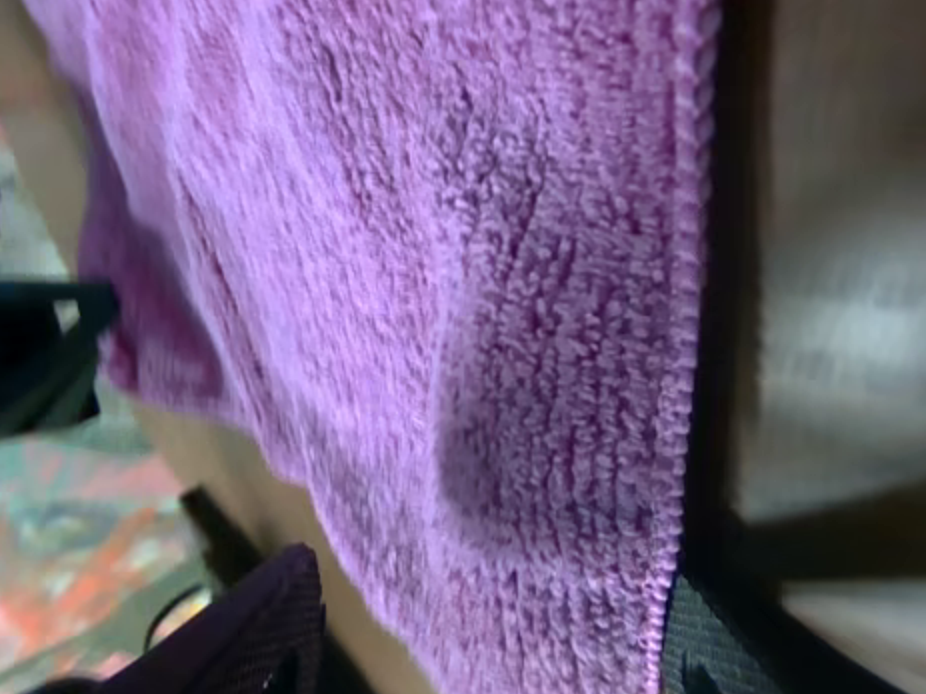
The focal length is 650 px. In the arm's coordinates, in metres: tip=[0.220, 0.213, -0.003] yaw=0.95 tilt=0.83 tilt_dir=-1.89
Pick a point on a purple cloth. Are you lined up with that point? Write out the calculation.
Purple cloth: pixel (395, 235)
Spot straight below the gripper: (563, 527)
Gap right in the image: about -0.046 m
Gap up in the image: about 0.032 m
Image right, in the arm's axes = (cos(yaw), sin(yaw)) = (cos(0.95), sin(0.95)) = (0.582, 0.813)
Image up, in the arm's axes = (-sin(yaw), cos(yaw)) = (-0.813, 0.582)
Move = gap right * image right + gap up * image up = -0.046 * (0.582, 0.813) + 0.032 * (-0.813, 0.582) = (-0.053, -0.019) m
Target = tip + move = (0.220, 0.213) + (-0.053, -0.019) = (0.167, 0.194) m
Distance to move = sqrt((-0.053)^2 + (-0.019)^2) = 0.056 m
Lined up (within 0.02 m)? 0.056 >= 0.02, so no
